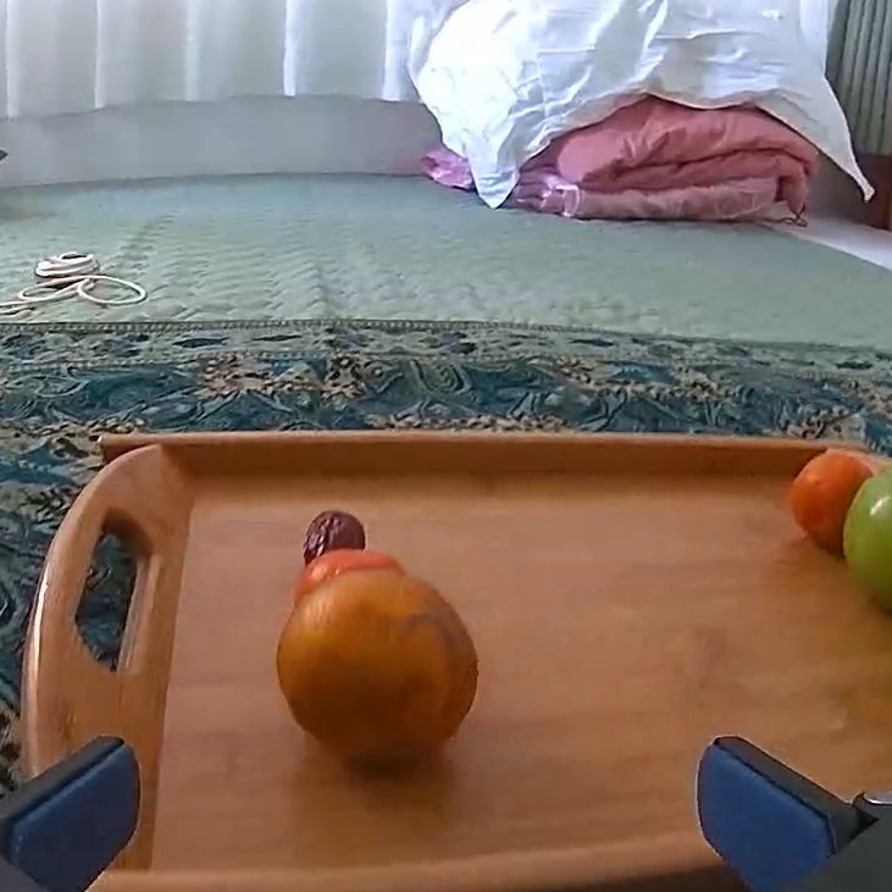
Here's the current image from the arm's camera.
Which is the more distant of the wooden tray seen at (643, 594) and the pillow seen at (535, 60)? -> pillow
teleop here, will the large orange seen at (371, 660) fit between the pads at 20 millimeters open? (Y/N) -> N
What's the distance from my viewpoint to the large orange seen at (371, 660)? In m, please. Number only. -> 0.218
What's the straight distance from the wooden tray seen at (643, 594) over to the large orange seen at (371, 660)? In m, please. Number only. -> 0.146
